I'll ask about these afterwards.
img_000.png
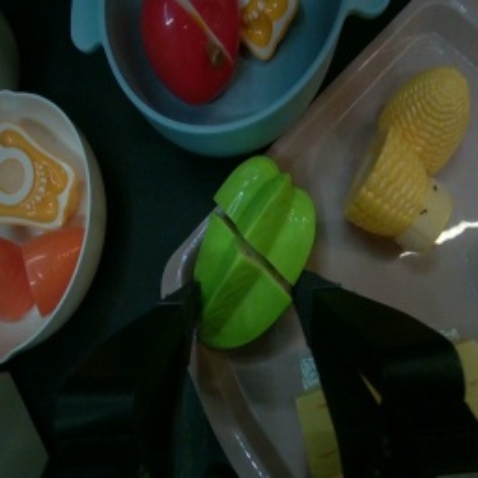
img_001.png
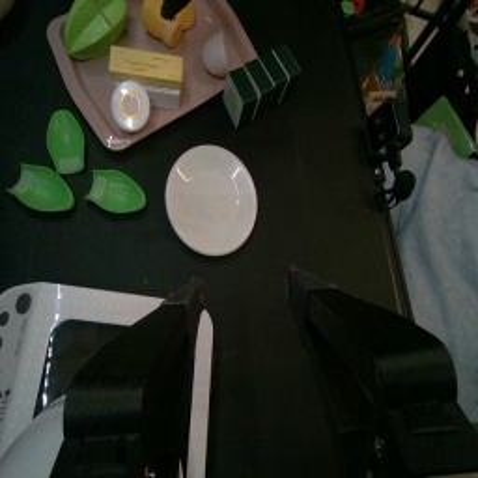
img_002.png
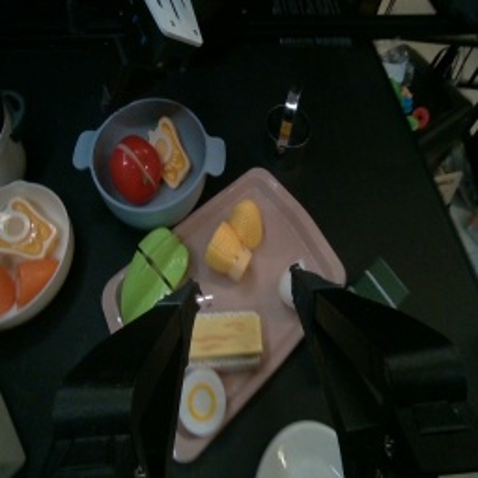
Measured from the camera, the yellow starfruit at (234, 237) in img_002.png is 315mm away.
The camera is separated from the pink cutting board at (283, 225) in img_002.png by 359mm.
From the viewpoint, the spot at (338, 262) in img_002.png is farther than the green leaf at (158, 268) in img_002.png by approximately 51mm.
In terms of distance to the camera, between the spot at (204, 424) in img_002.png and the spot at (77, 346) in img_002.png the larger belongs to the spot at (77, 346) in img_002.png.
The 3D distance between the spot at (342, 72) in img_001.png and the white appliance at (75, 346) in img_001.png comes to 450mm.
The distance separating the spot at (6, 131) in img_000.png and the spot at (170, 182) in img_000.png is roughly 102mm.
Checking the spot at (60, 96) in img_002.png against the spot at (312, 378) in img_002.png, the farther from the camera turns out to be the spot at (60, 96) in img_002.png.
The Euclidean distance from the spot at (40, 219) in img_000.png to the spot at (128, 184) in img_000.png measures 57mm.
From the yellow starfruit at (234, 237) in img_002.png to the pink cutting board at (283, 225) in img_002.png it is 74mm.
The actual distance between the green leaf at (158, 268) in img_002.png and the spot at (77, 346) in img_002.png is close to 104mm.
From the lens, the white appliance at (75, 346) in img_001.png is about 268mm away.
